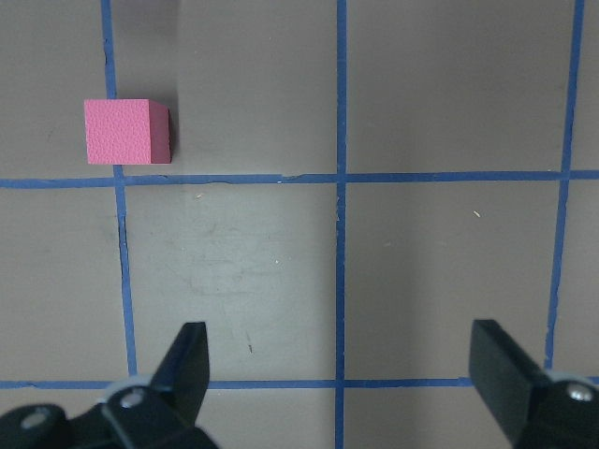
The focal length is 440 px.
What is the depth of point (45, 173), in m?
0.473
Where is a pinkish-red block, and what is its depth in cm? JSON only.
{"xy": [125, 130], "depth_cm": 40.7}
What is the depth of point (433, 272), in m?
0.488
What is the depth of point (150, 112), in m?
0.410
